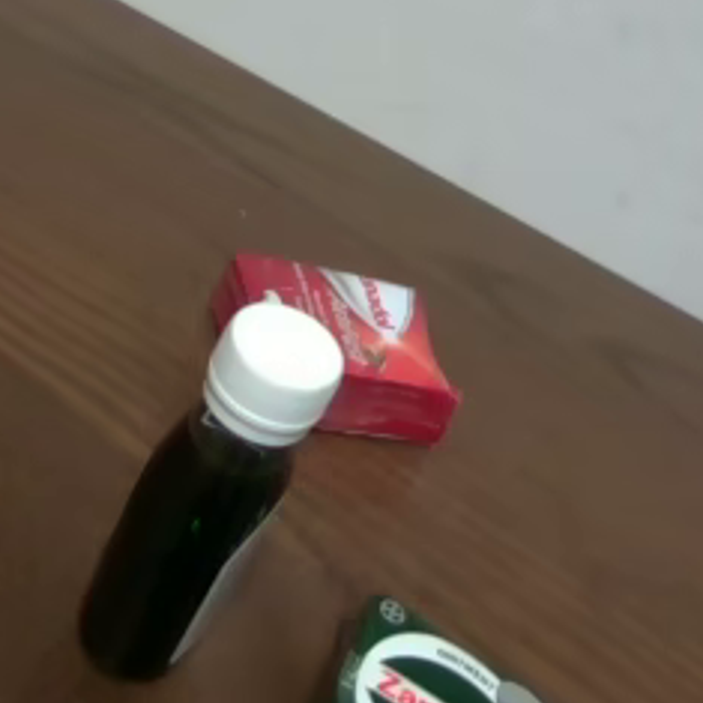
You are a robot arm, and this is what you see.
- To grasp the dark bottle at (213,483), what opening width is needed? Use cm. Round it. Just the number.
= 3
